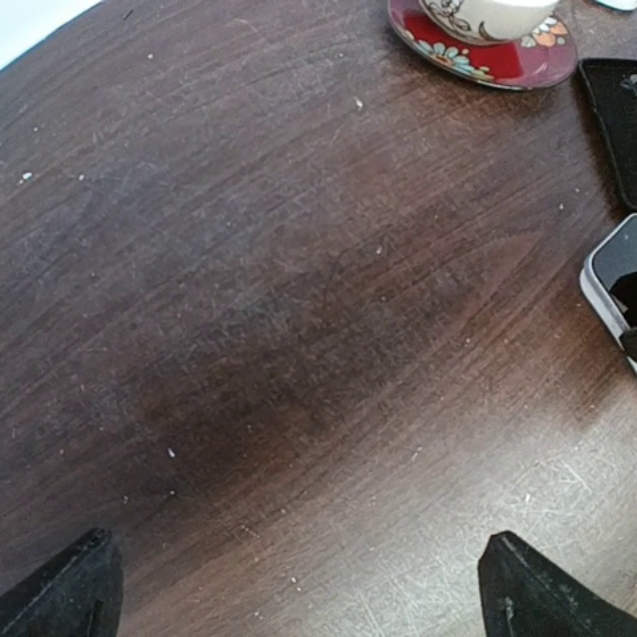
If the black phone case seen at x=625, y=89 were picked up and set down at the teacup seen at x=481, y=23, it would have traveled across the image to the left.
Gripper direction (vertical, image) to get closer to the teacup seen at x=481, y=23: up.
